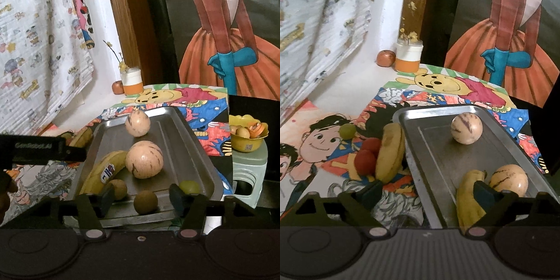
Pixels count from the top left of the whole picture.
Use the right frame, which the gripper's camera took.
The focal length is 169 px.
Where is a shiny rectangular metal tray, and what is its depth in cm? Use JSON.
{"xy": [426, 148], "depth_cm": 26.4}
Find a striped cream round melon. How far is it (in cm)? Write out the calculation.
Position in the image: (466, 128)
Edge pixels: (450, 128), (482, 128)
Size in pixels = 482 - 450 = 32 px
Physical size ≈ 5.1 cm
Depth = focal length × physical size / size in pixels = 169 × 5.1 / 32 = 26.9 cm
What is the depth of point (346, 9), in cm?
25.0
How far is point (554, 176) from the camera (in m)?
0.73
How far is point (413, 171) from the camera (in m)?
0.21
